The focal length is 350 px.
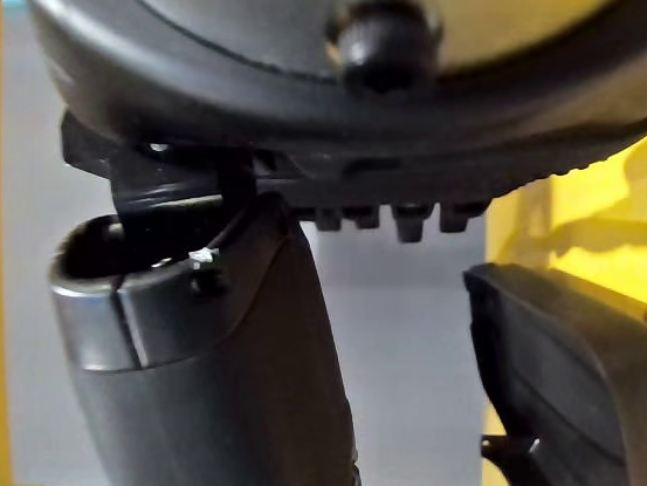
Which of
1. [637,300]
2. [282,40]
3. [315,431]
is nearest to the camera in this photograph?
[282,40]

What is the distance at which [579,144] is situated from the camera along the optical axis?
0.192 feet

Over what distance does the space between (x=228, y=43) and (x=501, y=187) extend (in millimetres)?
58

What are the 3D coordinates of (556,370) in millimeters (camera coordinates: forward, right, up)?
(134, 94, -52)

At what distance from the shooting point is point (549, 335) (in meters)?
0.131

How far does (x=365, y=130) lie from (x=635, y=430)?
8.5 cm

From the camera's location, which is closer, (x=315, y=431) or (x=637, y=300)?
(x=315, y=431)

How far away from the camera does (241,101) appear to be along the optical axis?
49mm

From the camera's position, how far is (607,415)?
0.334 ft

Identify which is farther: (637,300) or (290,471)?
(637,300)

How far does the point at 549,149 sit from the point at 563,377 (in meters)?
0.113

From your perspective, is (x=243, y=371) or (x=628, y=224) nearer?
(x=243, y=371)

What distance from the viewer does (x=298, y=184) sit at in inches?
3.00

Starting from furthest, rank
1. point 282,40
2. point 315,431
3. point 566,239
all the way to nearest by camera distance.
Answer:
1. point 566,239
2. point 315,431
3. point 282,40

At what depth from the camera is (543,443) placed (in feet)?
0.449

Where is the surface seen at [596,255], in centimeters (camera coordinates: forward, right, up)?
(19.0, 15.5, -0.7)

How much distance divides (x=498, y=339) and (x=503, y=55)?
0.166 metres

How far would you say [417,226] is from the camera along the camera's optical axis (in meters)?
0.108

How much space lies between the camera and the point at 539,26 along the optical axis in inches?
1.68

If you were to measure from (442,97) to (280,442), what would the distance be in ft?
0.198

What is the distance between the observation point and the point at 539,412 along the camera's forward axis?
0.474 ft

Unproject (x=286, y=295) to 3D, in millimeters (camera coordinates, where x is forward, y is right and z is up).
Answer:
(64, -7, -10)
